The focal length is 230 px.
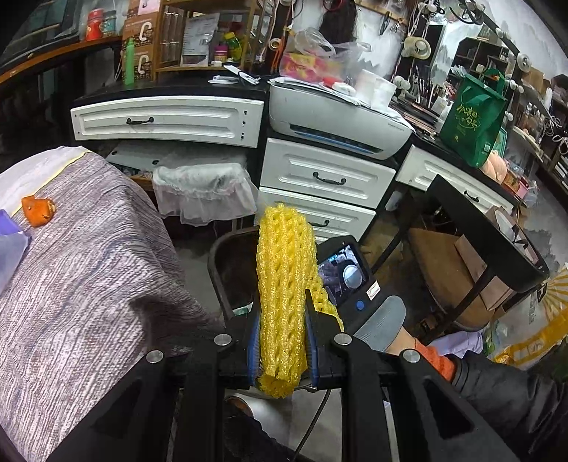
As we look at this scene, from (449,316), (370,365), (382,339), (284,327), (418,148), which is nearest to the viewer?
(370,365)

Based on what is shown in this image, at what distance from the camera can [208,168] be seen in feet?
2.245

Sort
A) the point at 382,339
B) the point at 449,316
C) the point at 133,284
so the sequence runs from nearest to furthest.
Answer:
the point at 133,284 < the point at 382,339 < the point at 449,316

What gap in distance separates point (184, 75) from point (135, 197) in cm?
65.5

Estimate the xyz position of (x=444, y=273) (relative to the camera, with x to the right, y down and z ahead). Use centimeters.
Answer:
(53.9, 13.6, 60.7)

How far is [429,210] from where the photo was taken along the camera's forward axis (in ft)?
3.676

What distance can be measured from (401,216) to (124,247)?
3.893ft

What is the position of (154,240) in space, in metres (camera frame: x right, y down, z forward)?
(-0.207, 0.014, 0.319)

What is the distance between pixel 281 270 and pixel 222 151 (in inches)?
28.43

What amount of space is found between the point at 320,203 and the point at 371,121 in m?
0.338

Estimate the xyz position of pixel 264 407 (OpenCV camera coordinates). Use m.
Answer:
(-0.067, 0.615, 0.611)

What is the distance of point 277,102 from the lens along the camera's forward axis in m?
0.522

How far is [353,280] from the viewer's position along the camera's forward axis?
0.704ft

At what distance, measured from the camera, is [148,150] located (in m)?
0.766

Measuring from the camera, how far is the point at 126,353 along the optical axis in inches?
4.15

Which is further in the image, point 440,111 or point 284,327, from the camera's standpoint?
point 440,111

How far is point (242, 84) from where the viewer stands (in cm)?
56.1

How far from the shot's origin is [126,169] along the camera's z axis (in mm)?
737

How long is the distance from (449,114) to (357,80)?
429mm

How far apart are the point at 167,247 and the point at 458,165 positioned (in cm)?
92.9

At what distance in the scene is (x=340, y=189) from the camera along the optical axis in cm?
73.8

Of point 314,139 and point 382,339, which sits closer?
point 382,339

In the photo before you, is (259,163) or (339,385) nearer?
(339,385)
